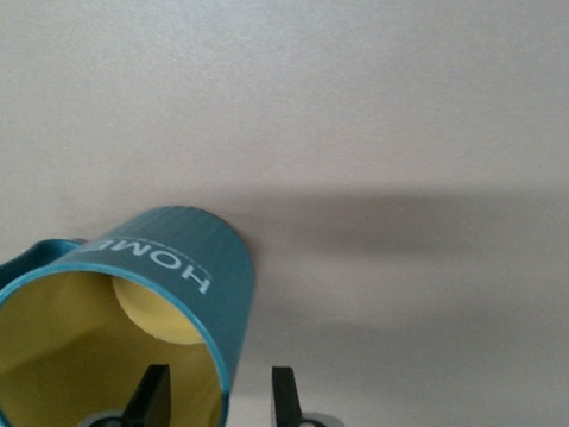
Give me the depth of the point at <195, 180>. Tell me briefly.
Maybe 8.5 inches.
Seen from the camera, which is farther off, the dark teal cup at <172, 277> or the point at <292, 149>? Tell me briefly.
The point at <292, 149> is the more distant one.
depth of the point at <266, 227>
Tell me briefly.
Depth: 8.6 inches.
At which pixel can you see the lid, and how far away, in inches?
This photo doesn't show any lid.
